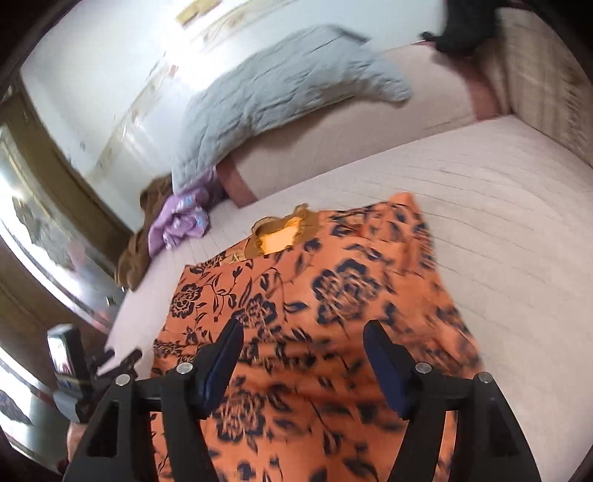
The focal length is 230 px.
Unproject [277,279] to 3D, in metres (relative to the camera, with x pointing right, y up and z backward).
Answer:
(-0.031, -0.023, -0.296)

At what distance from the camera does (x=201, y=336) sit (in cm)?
29.6

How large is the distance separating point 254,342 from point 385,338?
0.623ft

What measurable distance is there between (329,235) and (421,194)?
0.532 ft

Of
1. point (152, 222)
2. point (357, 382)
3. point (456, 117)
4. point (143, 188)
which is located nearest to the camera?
point (357, 382)

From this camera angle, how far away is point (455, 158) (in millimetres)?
304

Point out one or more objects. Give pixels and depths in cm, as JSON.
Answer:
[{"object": "grey quilt", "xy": [282, 93], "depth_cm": 36.4}]

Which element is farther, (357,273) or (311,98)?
(311,98)

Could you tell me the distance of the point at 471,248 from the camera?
0.204m

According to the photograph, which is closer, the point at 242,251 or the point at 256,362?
the point at 256,362

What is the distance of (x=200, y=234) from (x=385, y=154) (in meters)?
0.500

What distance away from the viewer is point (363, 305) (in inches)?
8.30

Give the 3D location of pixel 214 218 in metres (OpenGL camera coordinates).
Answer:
(-0.256, 0.125, -0.630)

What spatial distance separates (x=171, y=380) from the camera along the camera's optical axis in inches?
2.50

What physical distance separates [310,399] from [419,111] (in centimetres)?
55.3

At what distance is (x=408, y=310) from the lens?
184 millimetres

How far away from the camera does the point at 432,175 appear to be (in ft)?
1.004

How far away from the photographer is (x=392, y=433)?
135 millimetres
